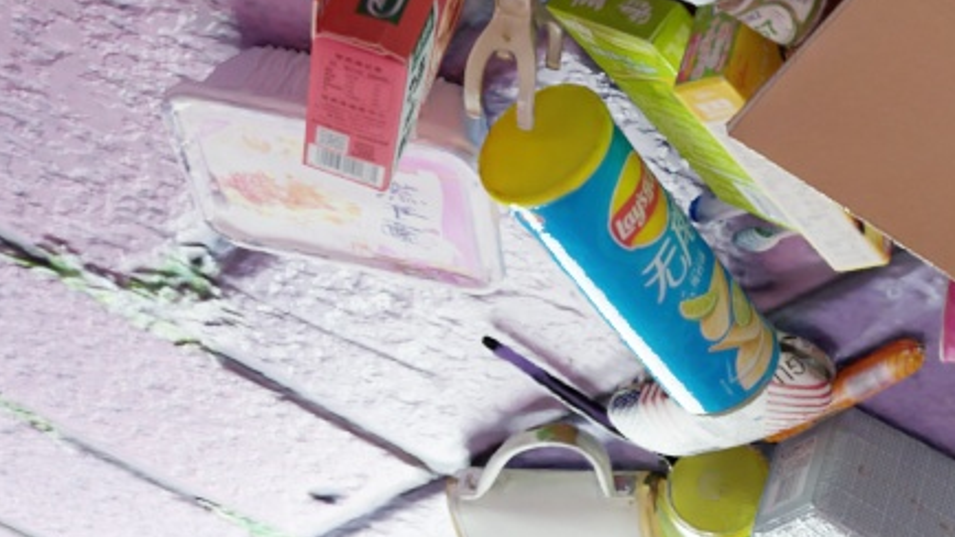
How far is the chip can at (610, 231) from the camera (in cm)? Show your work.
Edges: (511, 106), (737, 409)
Physical size across the view ≈ 19.3 cm
Apparent size = √((737 − 511)² + (409 − 106)²) = 378 px
Focal length ≈ 2020 px
Distance = focal length × physical size / apparent size = 2020 × 19.3 / 378 = 103.1 cm
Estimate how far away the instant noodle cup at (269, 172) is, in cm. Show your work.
Edges: (177, 146), (496, 207)
Physical size across the view ≈ 17.0 cm
Apparent size = √((496 − 177)² + (207 − 146)²) = 325 px
Distance = focal length × physical size / apparent size = 2020 × 17.0 / 325 = 105.7 cm
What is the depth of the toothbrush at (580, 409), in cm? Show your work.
Edges: (482, 343), (676, 463)
Physical size across the view ≈ 14.4 cm
Apparent size = √((676 − 482)² + (463 − 343)²) = 228 px
Distance = focal length × physical size / apparent size = 2020 × 14.4 / 228 = 127.6 cm
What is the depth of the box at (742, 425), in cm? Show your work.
Edges: (618, 434), (835, 364)
Physical size across the view ≈ 13.4 cm
Apparent size = √((835 − 618)² + (434 − 364)²) = 228 px
Distance = focal length × physical size / apparent size = 2020 × 13.4 / 228 = 118.7 cm
